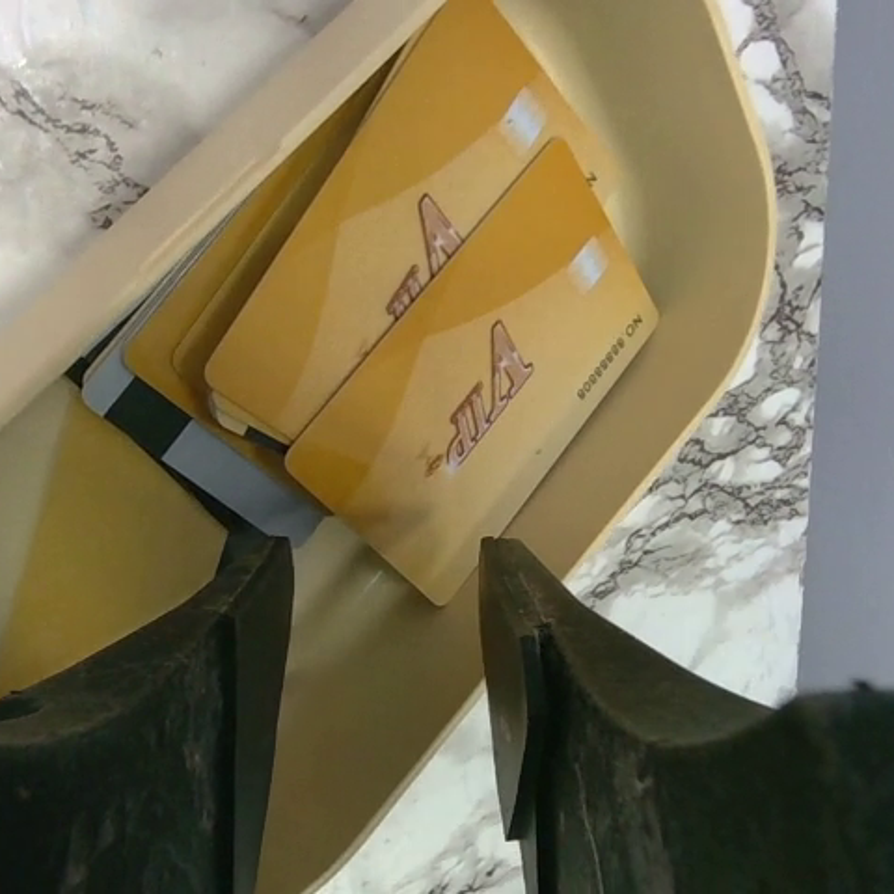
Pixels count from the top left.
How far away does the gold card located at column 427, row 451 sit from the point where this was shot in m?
0.162 m
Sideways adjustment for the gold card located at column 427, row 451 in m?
0.008 m right
